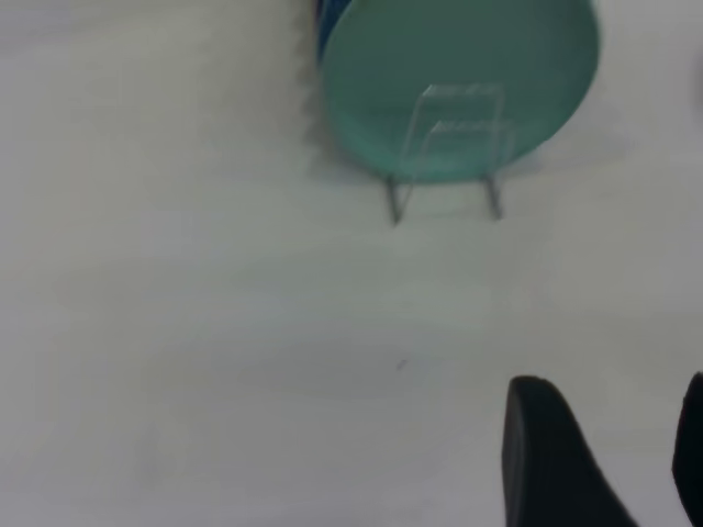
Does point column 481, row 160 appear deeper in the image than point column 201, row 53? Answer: no
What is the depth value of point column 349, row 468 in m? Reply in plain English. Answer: That's 0.44 metres.
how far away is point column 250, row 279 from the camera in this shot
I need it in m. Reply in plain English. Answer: Depth: 0.52 metres.
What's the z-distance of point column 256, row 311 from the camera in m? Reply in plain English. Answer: Roughly 0.51 metres.
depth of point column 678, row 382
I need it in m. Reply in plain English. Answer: About 0.50 metres.
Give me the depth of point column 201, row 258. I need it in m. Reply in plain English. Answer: 0.53 metres from the camera.
